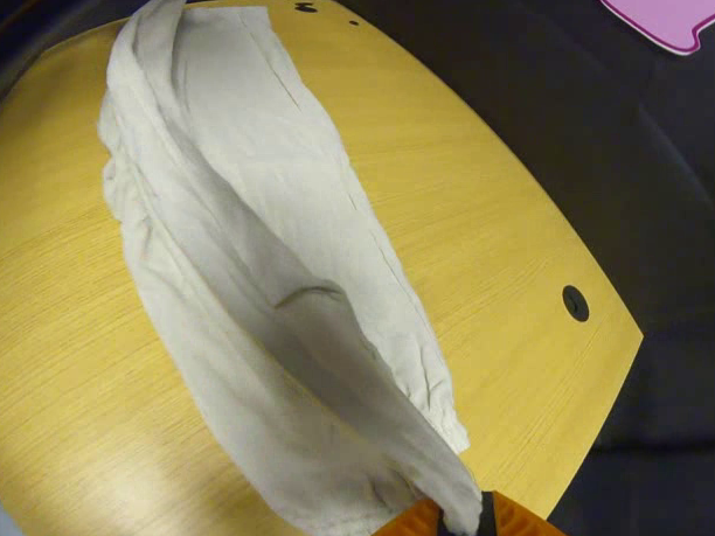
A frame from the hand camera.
| camera-to-point at (601, 84) distance | 14.3 inches. |
| sensor-to-point at (485, 201) distance | 18.2 inches. |
| the point at (590, 381) observed depth | 14.2 inches. |
| estimated depth of the point at (671, 403) | 15.9 inches. |
| the point at (358, 505) or the point at (529, 350) farther away | The point at (529, 350). |
| d(the point at (601, 84), the point at (671, 403)) | 22.2 inches. |
| the point at (485, 201) → the point at (590, 381) length | 11.5 inches. |
| estimated depth of the point at (290, 370) | 9.0 inches. |
